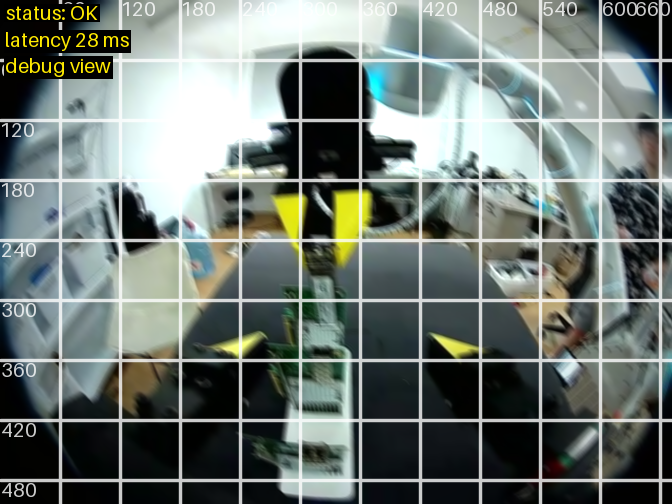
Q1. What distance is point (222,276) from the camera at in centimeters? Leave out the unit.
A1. 173.8

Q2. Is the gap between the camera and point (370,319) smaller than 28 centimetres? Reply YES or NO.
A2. NO

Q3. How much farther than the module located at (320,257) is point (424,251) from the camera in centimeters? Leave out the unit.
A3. 48.8

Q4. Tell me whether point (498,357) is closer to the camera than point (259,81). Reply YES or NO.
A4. YES

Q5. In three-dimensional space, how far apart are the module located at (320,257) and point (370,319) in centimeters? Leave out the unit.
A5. 28.0

